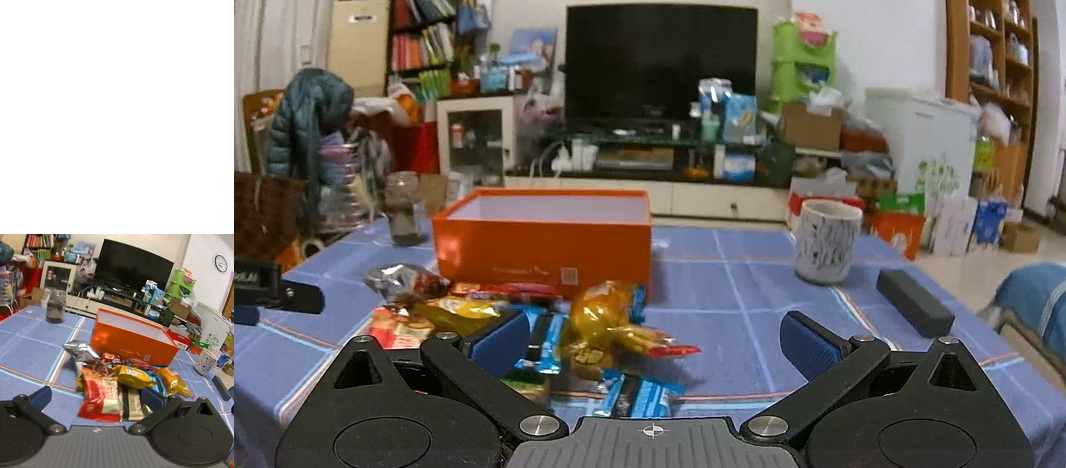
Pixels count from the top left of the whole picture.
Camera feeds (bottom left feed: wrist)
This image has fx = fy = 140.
which nearer the yellow packet located at 133,376 vs the blue checked tablecloth located at 6,349 ... The yellow packet.
sensor-to-silver packet located at 81,349 distance ... 32.0 centimetres.
physical length of the silver packet located at 81,349 ... 7.2 centimetres.
dist the red packet located at 103,397 to the silver packet located at 81,349 ... 12.6 centimetres.
object width the silver packet located at 81,349 ... 4.6 centimetres.
